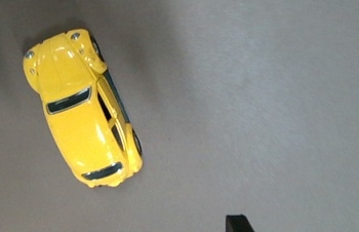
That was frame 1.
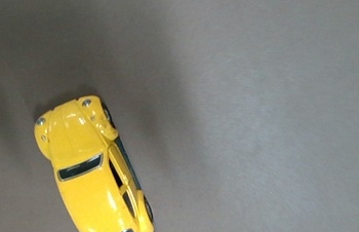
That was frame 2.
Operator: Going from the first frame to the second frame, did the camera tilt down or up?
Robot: up
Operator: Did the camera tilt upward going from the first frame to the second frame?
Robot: yes
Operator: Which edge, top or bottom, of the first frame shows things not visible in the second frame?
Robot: bottom
